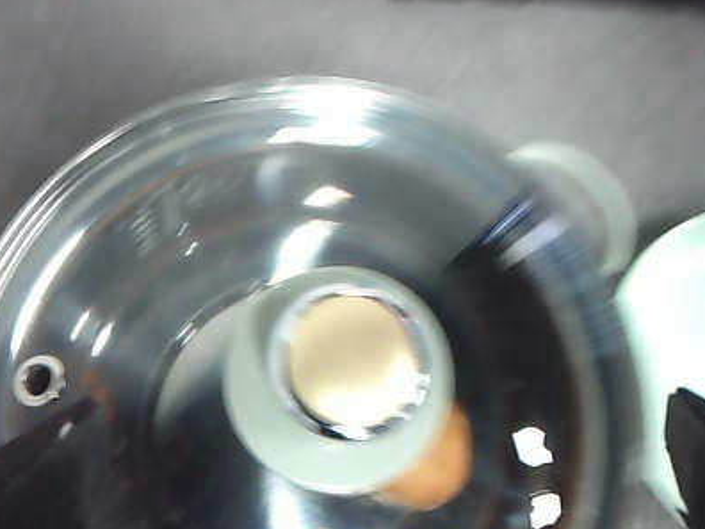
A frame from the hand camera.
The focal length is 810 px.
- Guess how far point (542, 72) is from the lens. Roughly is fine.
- 0.52 m.
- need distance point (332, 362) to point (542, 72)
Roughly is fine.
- 0.34 m.
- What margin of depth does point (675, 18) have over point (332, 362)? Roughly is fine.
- 0.31 m.
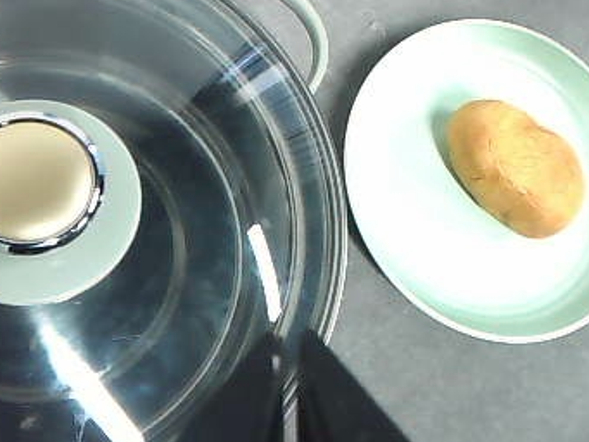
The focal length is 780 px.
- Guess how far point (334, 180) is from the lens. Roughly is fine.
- 0.33 m.
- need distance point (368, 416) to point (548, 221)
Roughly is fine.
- 0.39 m.
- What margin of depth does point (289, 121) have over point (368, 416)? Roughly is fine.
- 0.24 m.
